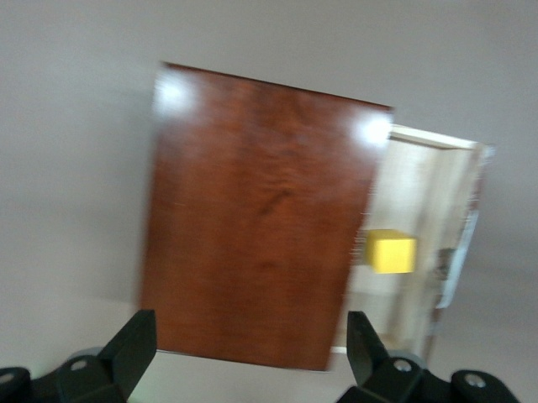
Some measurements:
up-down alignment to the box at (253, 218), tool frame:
Up by 0.03 m.
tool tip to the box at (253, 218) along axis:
0.22 m.
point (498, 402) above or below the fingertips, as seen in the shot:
Below.
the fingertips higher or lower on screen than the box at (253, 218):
Lower.
